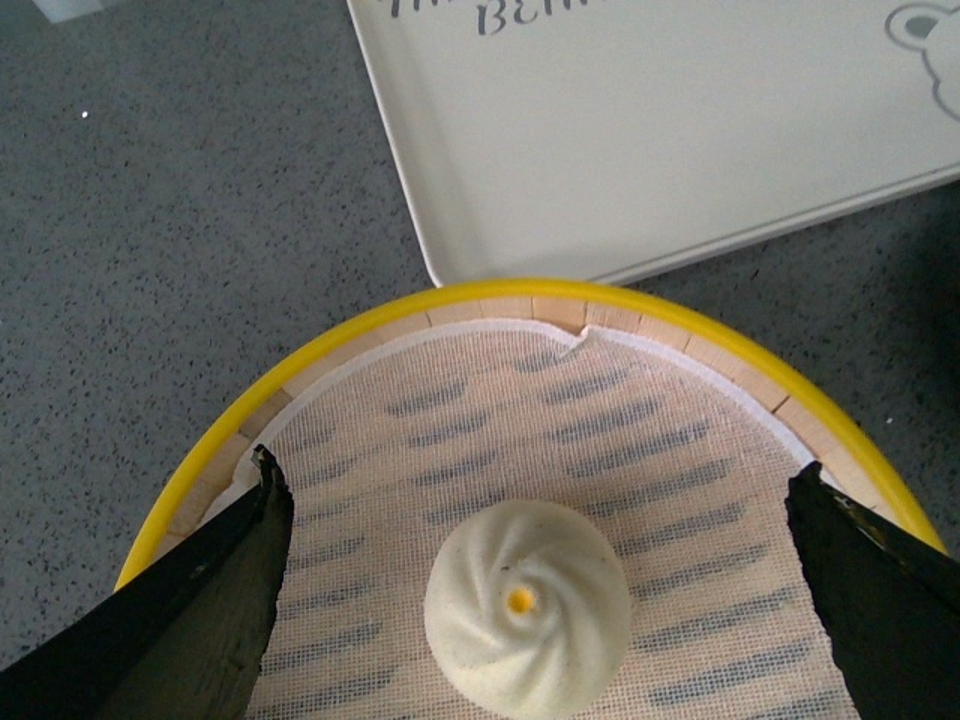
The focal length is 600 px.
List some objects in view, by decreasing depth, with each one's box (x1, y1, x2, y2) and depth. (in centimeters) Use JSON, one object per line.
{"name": "white rectangular tray", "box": [348, 0, 960, 284], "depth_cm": 29.7}
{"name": "white steamer cloth", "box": [248, 320, 856, 720], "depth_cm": 19.9}
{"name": "round bamboo steamer", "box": [117, 280, 944, 586], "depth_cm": 16.4}

